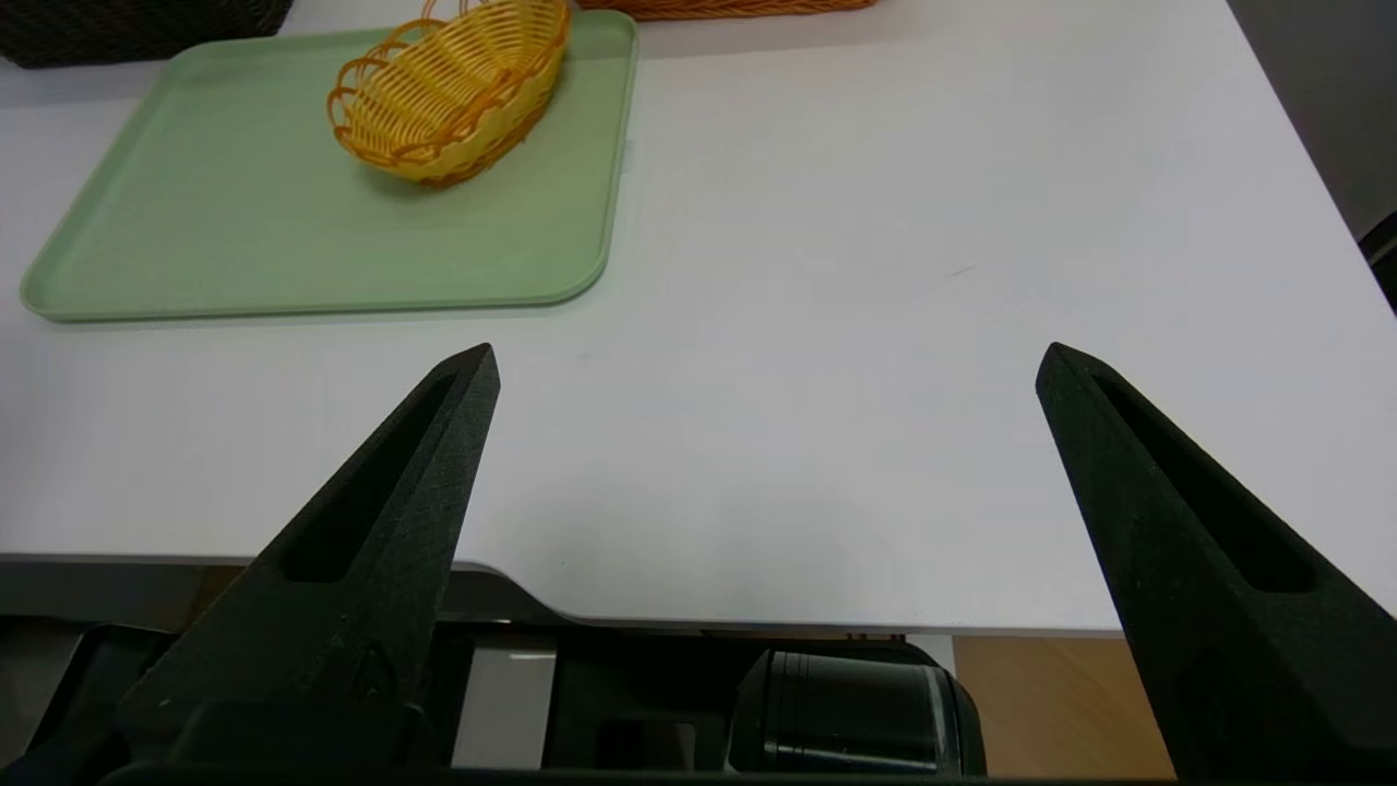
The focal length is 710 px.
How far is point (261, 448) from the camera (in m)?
0.38
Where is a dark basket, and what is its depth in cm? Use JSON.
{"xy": [114, 36], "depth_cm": 55.5}
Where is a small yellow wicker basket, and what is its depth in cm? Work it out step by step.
Location: (439, 99)
Edge pixels: (330, 93), (551, 93)
Span in pixels = 551 - 330 = 221 px
Real span ≈ 13.4 cm
Distance = focal length · real span / span in pixels = 710 · 13.4 / 221 = 43.0 cm
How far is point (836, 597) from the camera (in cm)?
30.4
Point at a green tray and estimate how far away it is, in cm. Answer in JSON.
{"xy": [230, 219], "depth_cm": 46.4}
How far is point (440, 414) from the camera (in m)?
0.10
